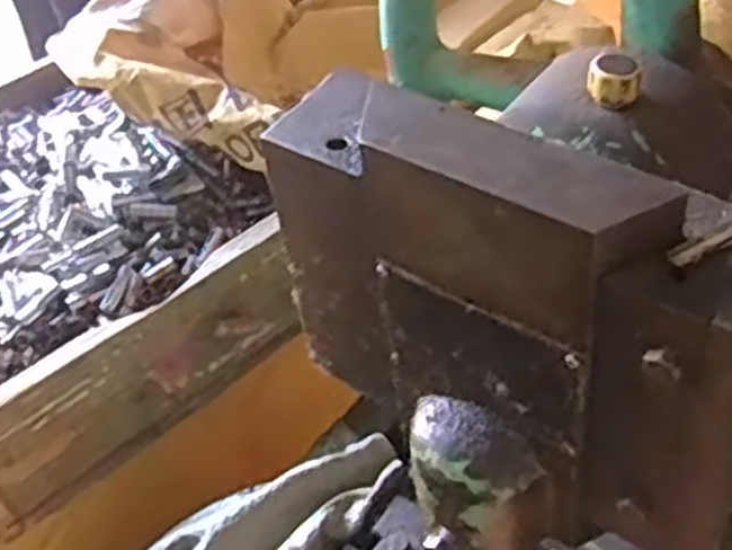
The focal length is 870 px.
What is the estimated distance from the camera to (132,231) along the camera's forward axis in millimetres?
714

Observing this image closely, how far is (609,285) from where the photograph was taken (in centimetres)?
27.4

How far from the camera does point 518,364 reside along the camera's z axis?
0.333m

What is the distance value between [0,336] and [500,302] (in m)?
0.511

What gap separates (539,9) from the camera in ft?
3.120

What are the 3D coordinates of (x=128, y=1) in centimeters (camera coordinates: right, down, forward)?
(-21.5, -24.9, 79.0)

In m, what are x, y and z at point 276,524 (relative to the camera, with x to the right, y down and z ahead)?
(-0.056, 0.160, 0.602)

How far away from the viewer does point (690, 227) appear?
283 millimetres

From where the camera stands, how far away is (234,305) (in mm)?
694

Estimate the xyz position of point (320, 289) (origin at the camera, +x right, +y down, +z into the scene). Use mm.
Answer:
(-19, 5, 393)

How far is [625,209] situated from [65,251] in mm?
554

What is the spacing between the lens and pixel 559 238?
0.897ft

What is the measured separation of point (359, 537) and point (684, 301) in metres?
0.366

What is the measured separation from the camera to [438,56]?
1.630 ft

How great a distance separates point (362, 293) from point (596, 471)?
4.62 inches

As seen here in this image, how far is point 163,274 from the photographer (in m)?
0.700

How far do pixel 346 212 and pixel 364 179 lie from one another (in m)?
0.026
